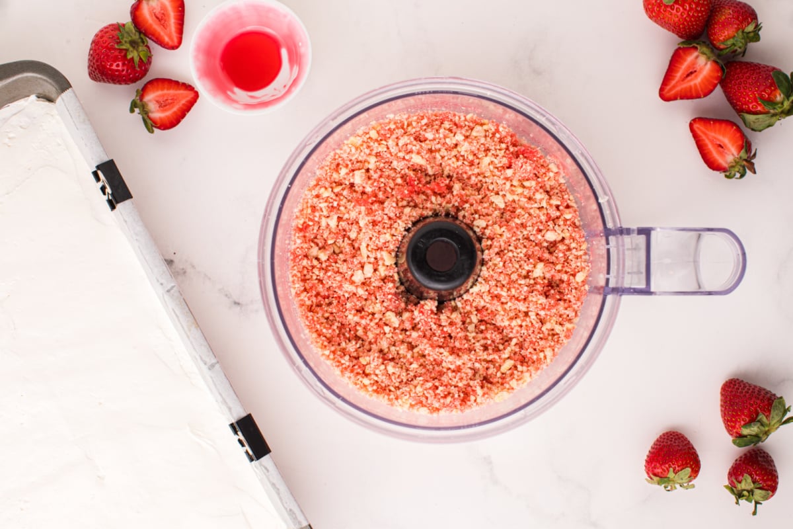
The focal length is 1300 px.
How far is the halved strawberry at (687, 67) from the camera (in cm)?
77.3
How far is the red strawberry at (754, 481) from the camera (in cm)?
79.2
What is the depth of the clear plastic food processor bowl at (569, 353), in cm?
76.1
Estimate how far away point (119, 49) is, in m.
0.772
